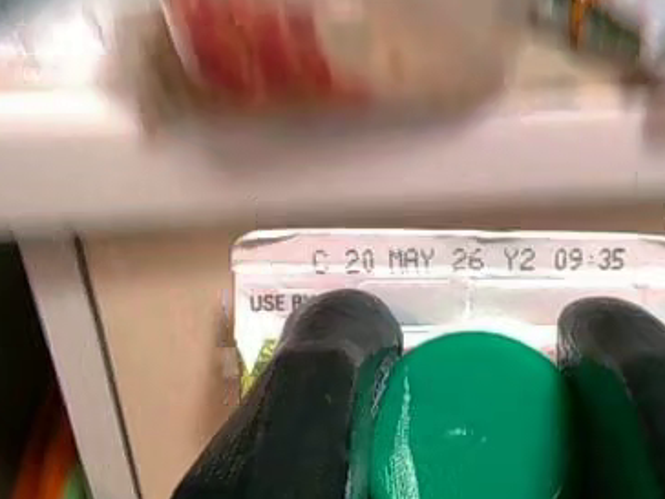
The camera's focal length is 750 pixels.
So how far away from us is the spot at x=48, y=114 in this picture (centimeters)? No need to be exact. 24 cm
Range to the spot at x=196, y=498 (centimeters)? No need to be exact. 6 cm
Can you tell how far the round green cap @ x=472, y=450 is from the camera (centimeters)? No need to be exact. 8 cm
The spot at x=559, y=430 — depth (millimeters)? 84 mm
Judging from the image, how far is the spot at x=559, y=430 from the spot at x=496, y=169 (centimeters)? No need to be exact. 17 cm
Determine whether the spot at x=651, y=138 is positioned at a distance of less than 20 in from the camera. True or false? true
